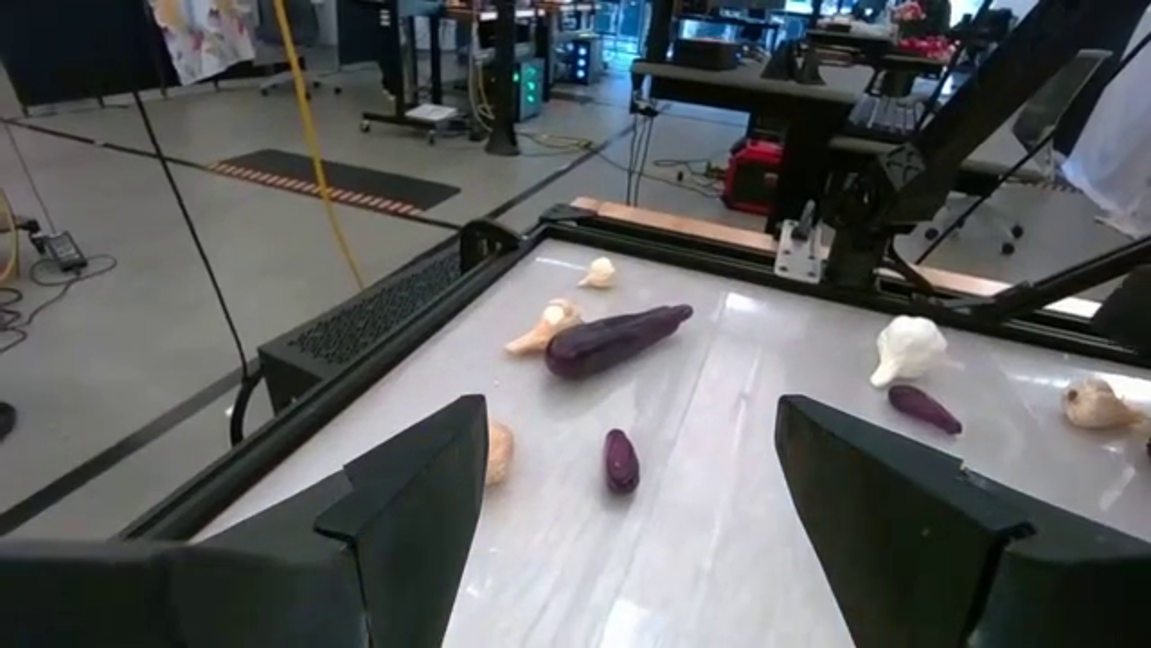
Operator: Which side, left or right, should the arm veer to deliberately nudge the pale cream pointed garlic-like bulb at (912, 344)?
Robot: right
Operator: Which way, left or right, should you tell someone standing behind the camera and facing the same way to turn so the pale cream pointed garlic-like bulb is straight ahead?
Robot: right
